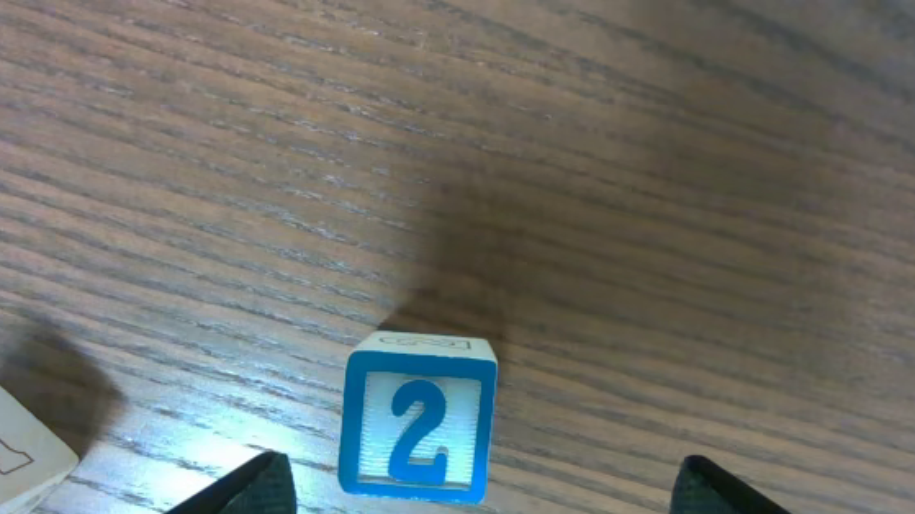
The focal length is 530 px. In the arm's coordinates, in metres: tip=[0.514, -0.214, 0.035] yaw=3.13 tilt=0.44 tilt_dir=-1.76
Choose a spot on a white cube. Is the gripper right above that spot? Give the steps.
White cube: at (10, 457)
Spot straight below the gripper: (470, 466)
Gap right in the picture ≈ -0.100 m
Gap up in the picture ≈ -0.004 m
Picture right, in the arm's axes = (cos(yaw), sin(yaw)) = (cos(3.13), sin(3.13)) = (-1.000, 0.012)
Picture up, in the arm's axes = (-sin(yaw), cos(yaw)) = (-0.012, -1.000)
Move = gap right × picture right + gap up × picture up = -0.100 × (-1.000, 0.012) + (-0.004) × (-0.012, -1.000) = (0.100, 0.003) m
Goal = tip + move = (0.514, -0.214) + (0.100, 0.003) = (0.614, -0.211) m
Distance to move = √(0.100² + 0.003²) = 0.100 m
Lined up (within 0.02 m)? 0.100 ≥ 0.02, so no
